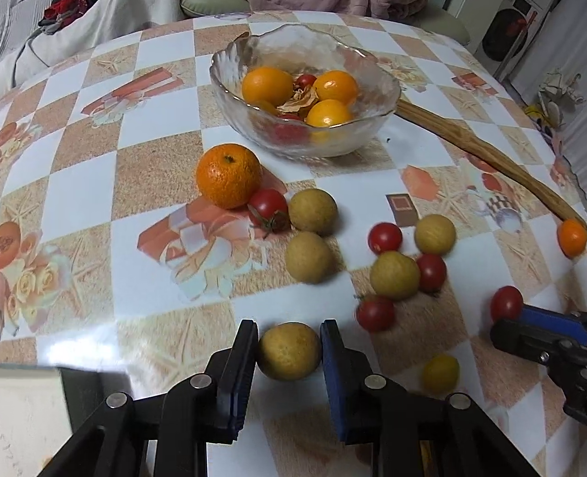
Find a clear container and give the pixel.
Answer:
(294, 130)

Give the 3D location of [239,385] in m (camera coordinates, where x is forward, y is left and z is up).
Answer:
(0.075, 0.016, -0.044)

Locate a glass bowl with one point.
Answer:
[241,58]

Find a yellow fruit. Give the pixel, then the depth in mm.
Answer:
(440, 373), 117 mm

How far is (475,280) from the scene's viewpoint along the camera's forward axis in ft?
0.530

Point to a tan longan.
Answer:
(289, 351)

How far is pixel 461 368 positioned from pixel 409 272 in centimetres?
7.4

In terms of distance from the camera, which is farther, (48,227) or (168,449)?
(48,227)

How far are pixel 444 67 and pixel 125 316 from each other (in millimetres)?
445

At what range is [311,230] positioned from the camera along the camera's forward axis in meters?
0.145

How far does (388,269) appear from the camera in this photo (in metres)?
0.134

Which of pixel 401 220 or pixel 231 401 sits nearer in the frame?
pixel 231 401

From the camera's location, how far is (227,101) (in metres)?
0.143

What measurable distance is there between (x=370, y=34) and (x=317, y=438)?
0.431m

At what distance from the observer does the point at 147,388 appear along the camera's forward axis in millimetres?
113

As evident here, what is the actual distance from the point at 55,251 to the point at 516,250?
13.51 inches

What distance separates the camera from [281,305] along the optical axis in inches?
5.55

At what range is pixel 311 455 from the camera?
0.354ft

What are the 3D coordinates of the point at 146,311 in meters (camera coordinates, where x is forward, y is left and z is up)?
(0.130, 0.077, -0.037)

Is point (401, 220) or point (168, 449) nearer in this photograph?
point (168, 449)

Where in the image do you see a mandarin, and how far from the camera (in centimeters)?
[229, 175], 14.0 centimeters

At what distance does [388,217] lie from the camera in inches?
6.82
